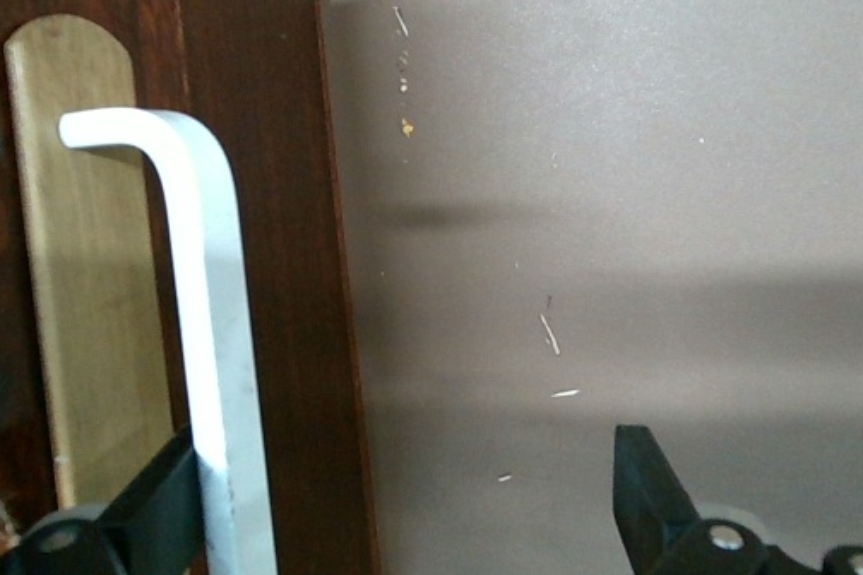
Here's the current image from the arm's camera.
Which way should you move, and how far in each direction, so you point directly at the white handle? 4.2 centimeters to the left; 7.1 centimeters up
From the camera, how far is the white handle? 12.8 centimeters
